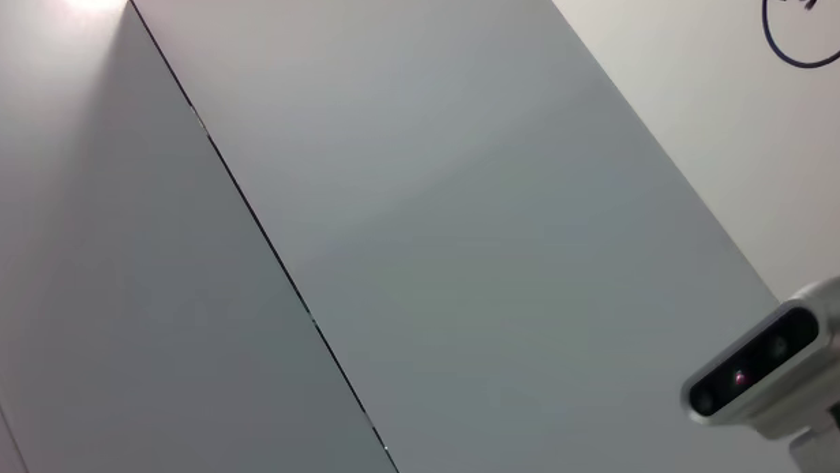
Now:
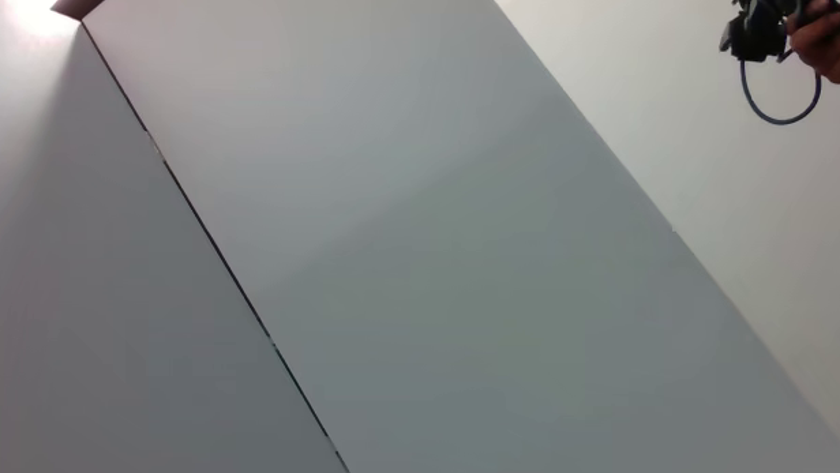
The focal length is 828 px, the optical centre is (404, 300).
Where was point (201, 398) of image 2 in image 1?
[239, 368]
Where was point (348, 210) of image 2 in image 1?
[385, 187]
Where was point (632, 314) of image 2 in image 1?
[665, 295]
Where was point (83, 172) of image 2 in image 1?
[130, 146]
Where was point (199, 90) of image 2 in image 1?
[242, 67]
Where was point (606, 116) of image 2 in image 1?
[648, 95]
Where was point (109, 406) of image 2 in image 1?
[153, 373]
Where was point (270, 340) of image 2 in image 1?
[307, 313]
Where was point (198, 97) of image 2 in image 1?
[241, 74]
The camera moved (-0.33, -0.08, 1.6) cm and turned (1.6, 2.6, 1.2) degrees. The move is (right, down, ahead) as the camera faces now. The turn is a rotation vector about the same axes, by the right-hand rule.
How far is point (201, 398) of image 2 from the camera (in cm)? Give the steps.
In image 1: (239, 368)
Lens distortion: small
Without the rotation = (239, 368) rotated by (-1.6, -2.6, -1.2) degrees = (201, 396)
Disparity in y = 396 - 398 = -2 px, too small to triangulate
Depth ≈ 76.0 cm
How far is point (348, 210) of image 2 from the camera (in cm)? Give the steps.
In image 1: (385, 187)
Lens distortion: small
Without the rotation = (385, 187) rotated by (-1.6, -2.6, -1.2) degrees = (345, 211)
Disparity in x = 345 - 348 = -3 px, too small to triangulate
Depth ≈ 91.6 cm
